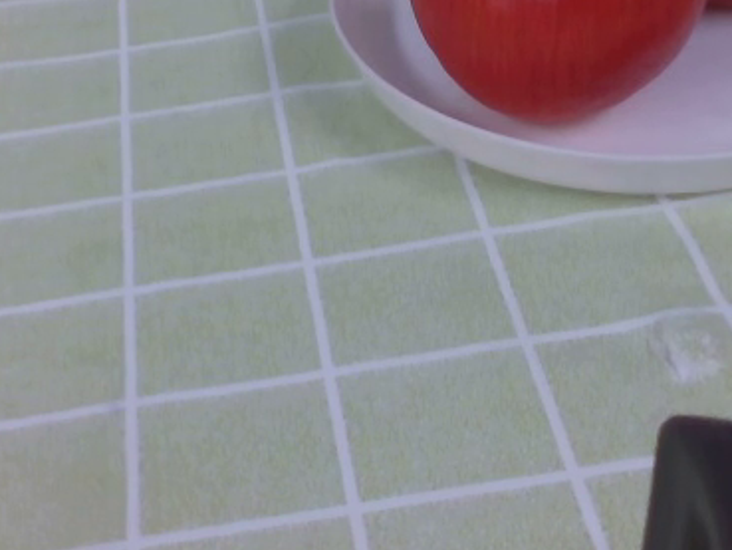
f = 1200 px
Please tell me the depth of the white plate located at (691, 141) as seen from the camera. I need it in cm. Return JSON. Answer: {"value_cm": 34.5}
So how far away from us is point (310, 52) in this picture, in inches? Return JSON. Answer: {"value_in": 15.6}
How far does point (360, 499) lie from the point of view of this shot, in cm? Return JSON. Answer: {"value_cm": 26.6}
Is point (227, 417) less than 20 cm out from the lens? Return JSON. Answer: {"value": false}
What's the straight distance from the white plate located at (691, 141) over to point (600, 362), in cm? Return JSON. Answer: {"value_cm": 8.7}
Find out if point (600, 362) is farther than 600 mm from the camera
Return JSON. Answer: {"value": false}
